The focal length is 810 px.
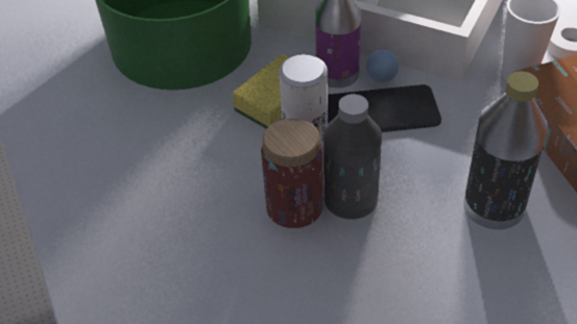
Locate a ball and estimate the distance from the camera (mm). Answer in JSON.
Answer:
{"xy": [382, 66], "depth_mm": 1041}

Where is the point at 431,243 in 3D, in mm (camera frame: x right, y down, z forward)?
(158, 90, 890)

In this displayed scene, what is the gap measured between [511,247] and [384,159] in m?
0.188

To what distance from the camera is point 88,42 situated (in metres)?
1.153

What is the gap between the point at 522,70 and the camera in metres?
1.000

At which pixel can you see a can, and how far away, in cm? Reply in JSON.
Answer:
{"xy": [305, 92], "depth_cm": 88.4}

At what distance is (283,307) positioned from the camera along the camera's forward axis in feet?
2.762

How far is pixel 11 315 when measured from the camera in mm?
1618

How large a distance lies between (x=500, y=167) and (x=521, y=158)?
24 millimetres

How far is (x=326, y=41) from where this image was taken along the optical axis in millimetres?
1017

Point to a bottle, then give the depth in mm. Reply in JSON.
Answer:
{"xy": [338, 31], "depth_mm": 1001}

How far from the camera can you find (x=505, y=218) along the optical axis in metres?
0.884

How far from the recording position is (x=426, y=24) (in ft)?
3.389

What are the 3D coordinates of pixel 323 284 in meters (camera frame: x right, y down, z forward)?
(0.038, 0.130, 0.859)

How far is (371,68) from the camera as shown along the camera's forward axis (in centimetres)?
104.8

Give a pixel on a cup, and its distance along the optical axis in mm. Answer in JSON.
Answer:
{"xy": [528, 34], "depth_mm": 989}
